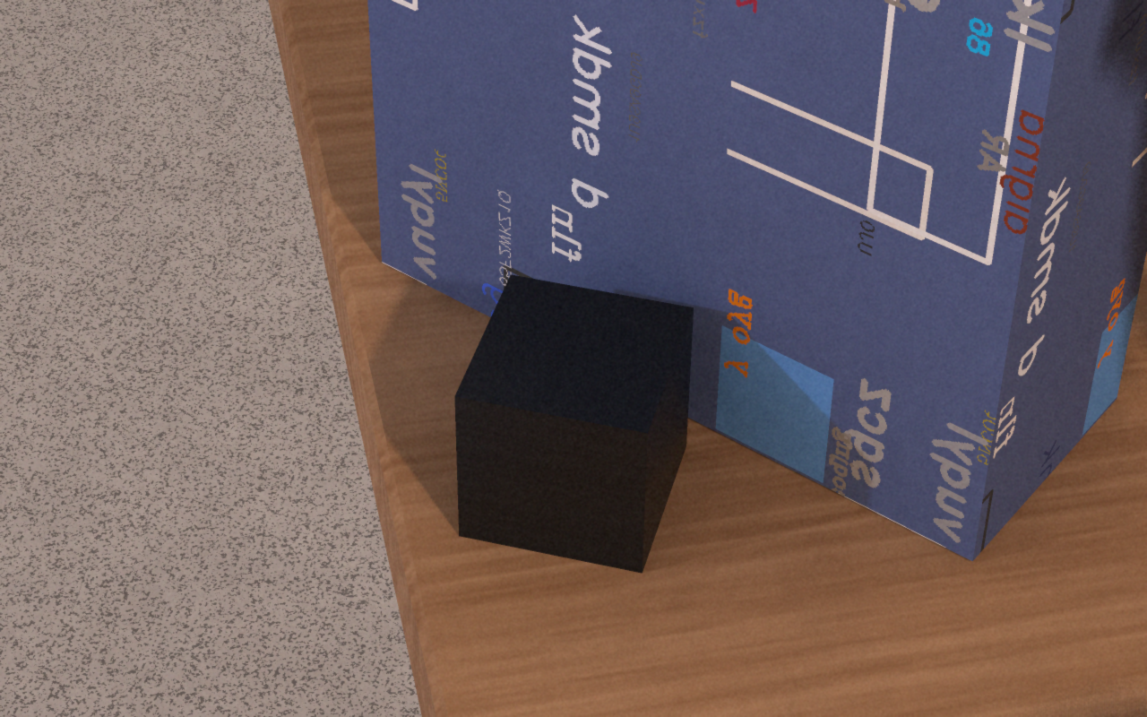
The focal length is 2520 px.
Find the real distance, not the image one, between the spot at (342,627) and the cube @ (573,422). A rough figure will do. 1.24 metres.
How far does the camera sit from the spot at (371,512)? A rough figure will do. 1.79 metres.
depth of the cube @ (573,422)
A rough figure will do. 0.49 metres.
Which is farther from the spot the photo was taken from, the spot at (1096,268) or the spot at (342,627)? The spot at (342,627).
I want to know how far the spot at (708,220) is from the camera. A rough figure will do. 0.51 metres.
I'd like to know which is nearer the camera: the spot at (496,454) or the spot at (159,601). The spot at (496,454).
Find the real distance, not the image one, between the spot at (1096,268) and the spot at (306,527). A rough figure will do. 1.32 metres.
